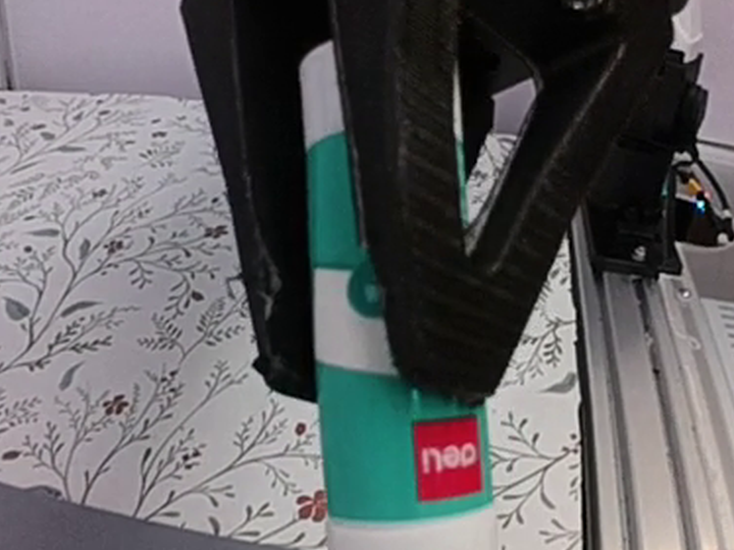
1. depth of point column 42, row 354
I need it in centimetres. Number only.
36.1
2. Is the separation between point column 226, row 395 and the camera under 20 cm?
nope
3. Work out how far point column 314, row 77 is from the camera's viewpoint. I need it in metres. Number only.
0.087
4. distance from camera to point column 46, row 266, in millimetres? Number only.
437
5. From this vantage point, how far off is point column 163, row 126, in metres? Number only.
0.651
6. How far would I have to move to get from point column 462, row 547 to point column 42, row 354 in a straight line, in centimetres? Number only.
34.8
